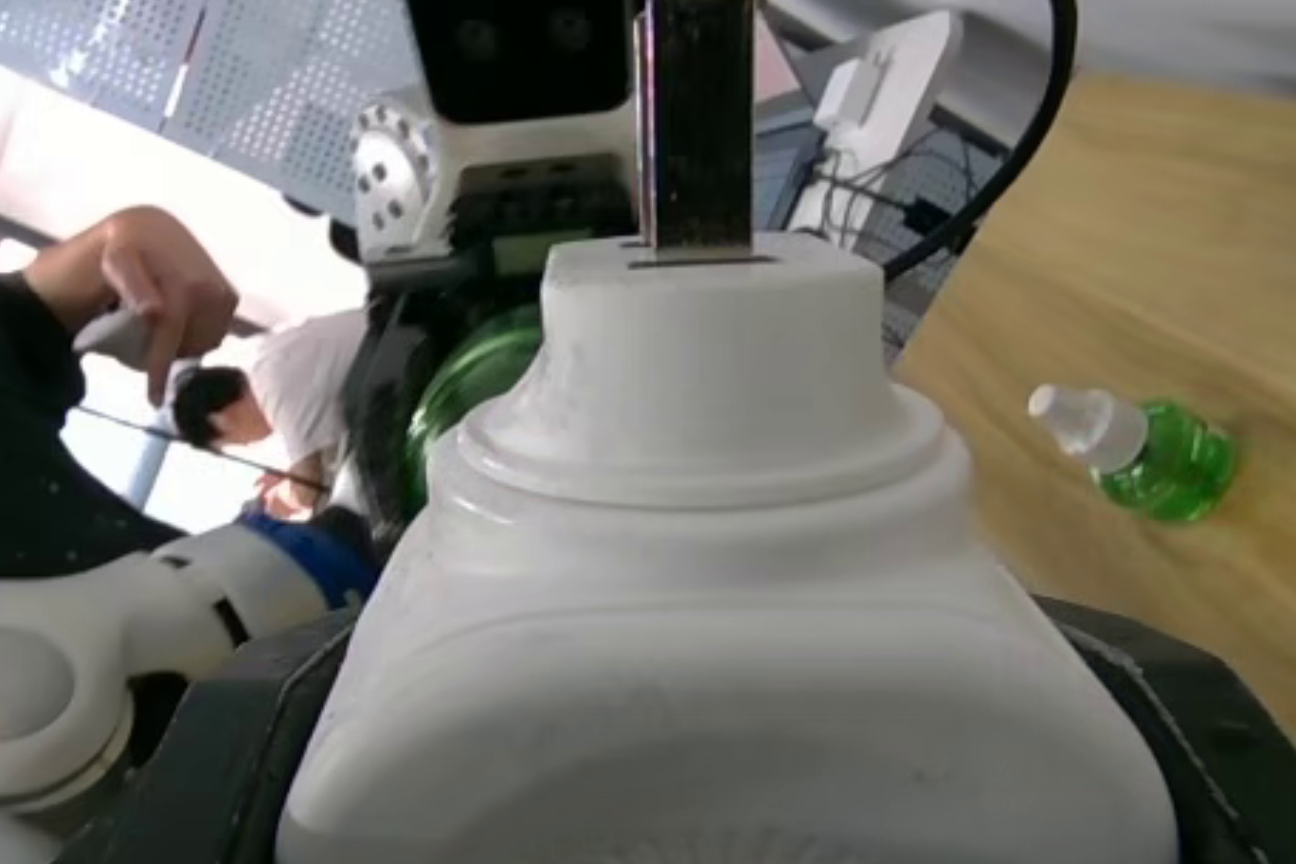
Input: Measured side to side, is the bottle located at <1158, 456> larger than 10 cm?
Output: no
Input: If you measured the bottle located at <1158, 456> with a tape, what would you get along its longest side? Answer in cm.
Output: 8.9
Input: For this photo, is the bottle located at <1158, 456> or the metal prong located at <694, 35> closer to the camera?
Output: metal prong
